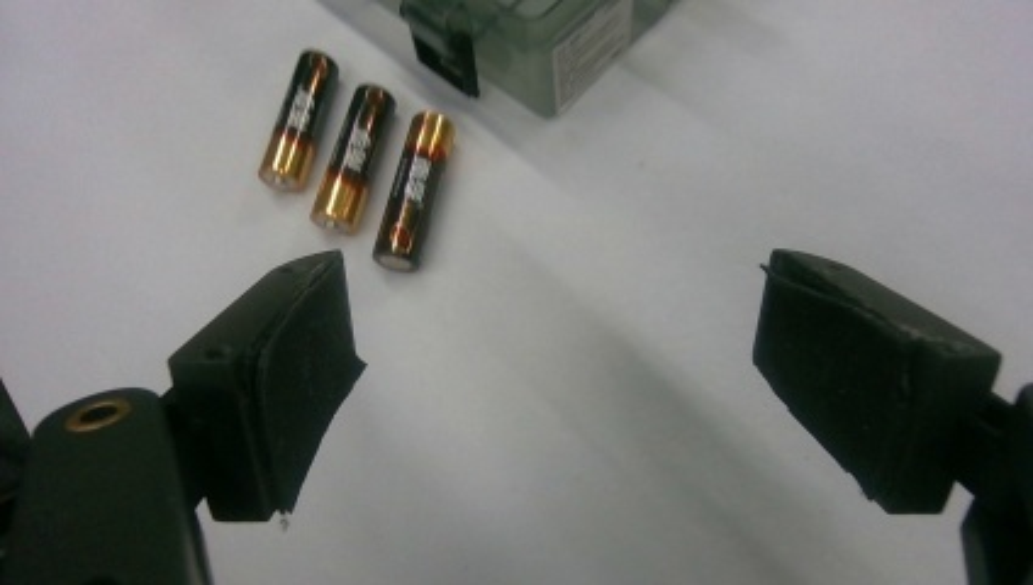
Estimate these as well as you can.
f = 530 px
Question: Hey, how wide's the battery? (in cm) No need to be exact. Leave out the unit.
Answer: 1

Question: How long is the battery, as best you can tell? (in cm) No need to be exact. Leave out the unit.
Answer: 5

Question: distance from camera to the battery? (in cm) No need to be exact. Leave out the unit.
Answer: 16

